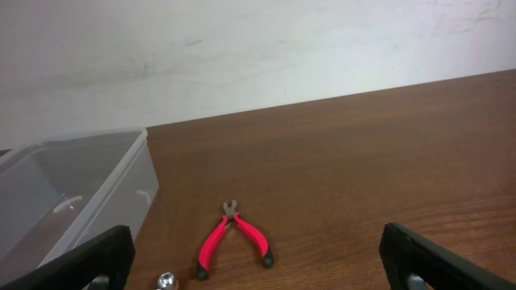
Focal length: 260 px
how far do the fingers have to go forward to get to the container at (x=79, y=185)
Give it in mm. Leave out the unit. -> 273
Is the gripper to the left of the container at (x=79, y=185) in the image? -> No.
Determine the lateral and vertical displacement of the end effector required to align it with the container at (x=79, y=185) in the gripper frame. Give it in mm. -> left by 286; down by 168
